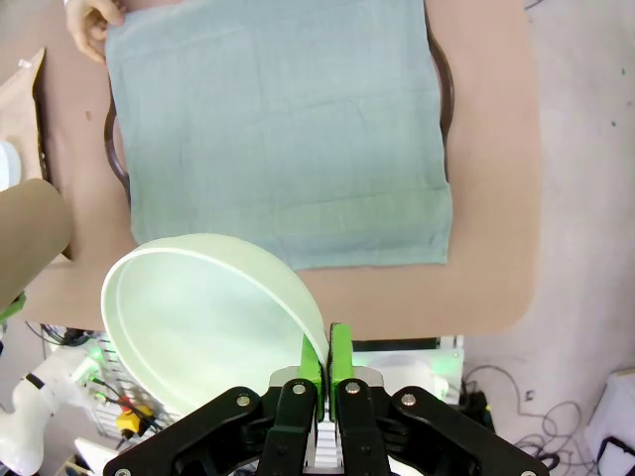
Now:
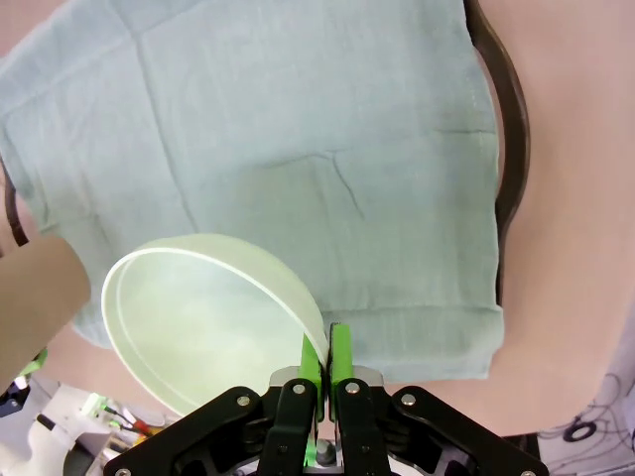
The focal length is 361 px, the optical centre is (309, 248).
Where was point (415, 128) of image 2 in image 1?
[399, 87]
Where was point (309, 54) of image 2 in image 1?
[351, 49]
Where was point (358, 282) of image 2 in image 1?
[365, 174]
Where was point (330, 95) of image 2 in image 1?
[360, 69]
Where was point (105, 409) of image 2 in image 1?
[93, 380]
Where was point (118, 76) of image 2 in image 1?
[235, 48]
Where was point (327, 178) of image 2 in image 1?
[354, 111]
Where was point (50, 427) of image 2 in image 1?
[38, 386]
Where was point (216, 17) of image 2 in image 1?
[306, 26]
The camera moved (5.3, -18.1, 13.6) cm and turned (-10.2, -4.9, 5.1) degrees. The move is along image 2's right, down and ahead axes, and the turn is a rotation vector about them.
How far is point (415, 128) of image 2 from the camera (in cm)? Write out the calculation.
Match in image 1: (399, 87)
Lens distortion: too large to triangulate
Depth ≈ 17.6 cm
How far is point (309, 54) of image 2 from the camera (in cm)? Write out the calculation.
Match in image 1: (351, 49)
Lens distortion: too large to triangulate
Depth ≈ 17.2 cm
